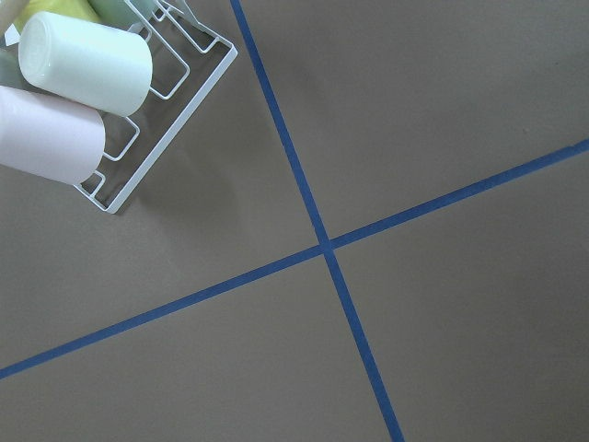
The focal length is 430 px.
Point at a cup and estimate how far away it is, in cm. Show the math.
Location: (95, 64)
Endpoints: (74, 99), (96, 24)
Size in the image = √((96 - 74)² + (99 - 24)²) = 78 px
True size ≈ 6.4 cm
Depth = focal length · true size / size in the image = 430 · 6.4 / 78 = 35.3 cm
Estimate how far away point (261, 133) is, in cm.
44.4
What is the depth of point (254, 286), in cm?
41.3
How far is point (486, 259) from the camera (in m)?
0.37
